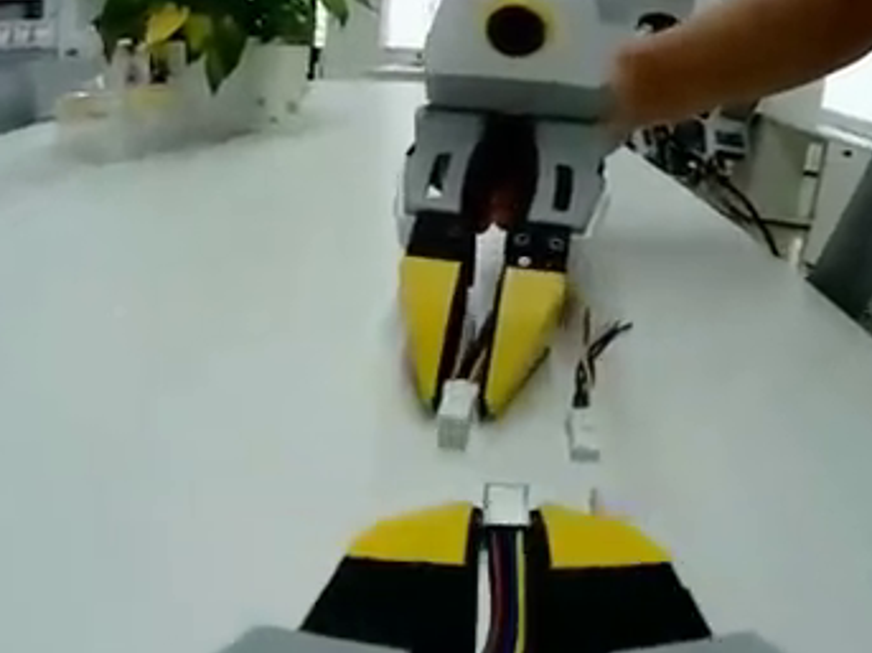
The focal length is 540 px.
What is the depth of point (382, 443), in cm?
15.0
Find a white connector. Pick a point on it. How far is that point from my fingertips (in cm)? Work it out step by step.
Where the fingertips would meet: pixel (501, 464), depth ≈ 12.4 cm
White connector: pixel (458, 400), depth ≈ 15.7 cm
Forward = object depth - fingertip depth = 15.7 - 12.4 = 3.3 cm
Right of the fingertips ≈ -1.3 cm
Down from the fingertips ≈ -0.8 cm
Total distance = √(forward² + right² + down²) = √(3.3² + (-1.3)² + (-0.8)²) = 3.6 cm
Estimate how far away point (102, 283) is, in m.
0.216
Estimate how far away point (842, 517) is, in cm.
12.6
